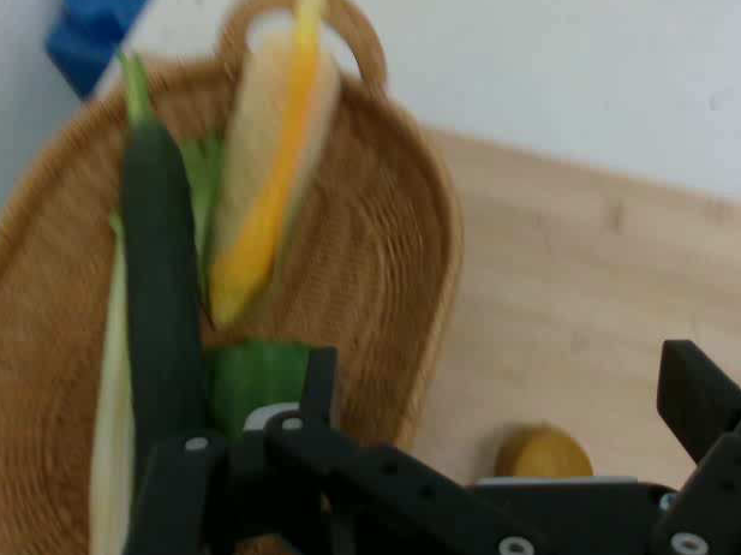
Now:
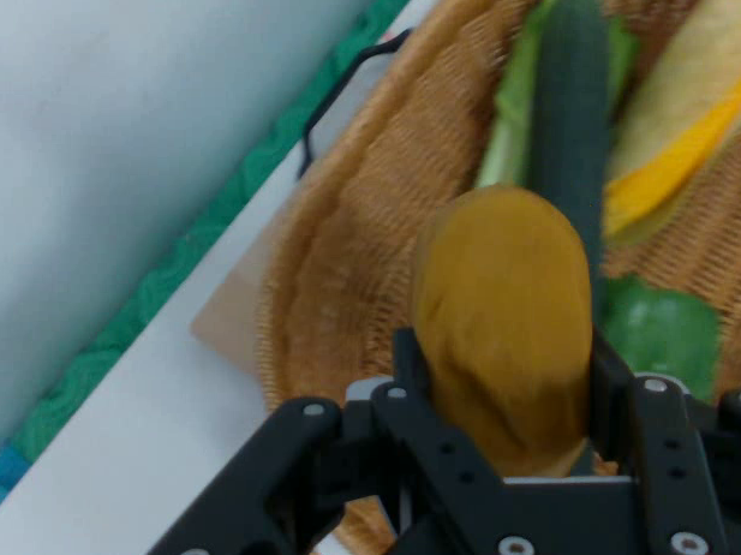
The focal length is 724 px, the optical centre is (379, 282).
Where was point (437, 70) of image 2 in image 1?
[51, 205]
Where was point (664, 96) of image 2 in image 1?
[230, 182]
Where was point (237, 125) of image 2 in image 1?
out of view
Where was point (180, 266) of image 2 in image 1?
out of view
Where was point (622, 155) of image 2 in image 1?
[219, 237]
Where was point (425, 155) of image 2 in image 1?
[65, 280]
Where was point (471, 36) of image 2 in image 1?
[78, 169]
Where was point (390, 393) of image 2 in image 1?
on the gripper
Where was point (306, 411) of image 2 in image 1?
on the gripper
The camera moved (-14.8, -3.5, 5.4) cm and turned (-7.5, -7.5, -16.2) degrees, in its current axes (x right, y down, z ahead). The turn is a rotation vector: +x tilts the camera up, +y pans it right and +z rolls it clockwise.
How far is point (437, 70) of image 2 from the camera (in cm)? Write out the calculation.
In image 1: (51, 205)
Lens distortion: small
Without the rotation = (51, 205) rotated by (7.5, 7.5, 16.2) degrees = (197, 39)
Shift in x = 197 − 437 = -240 px
Pixels from centre = 197 − 379 = -182 px
Depth = (focal length × move right − pixels from centre × move ahead) ÷ shift = (724 × (-14.8) − (-182) × 5.4) ÷ (-240) = (-10715.2 − (-982.8)) ÷ (-240) = -9732.4 ÷ (-240) = 40.6 cm
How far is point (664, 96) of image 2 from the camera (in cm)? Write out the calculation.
In image 1: (230, 182)
Lens distortion: small
Without the rotation = (230, 182) rotated by (7.5, 7.5, 16.2) degrees = (370, 61)
Shift in x = 370 − 664 = -294 px
Pixels from centre = 370 − 379 = -9 px
Depth = (focal length × move right − pixels from centre × move ahead) ÷ shift = (724 × (-14.8) − (-9) × 5.4) ÷ (-294) = (-10715.2 − (-48.6)) ÷ (-294) = -10666.6 ÷ (-294) = 36.3 cm
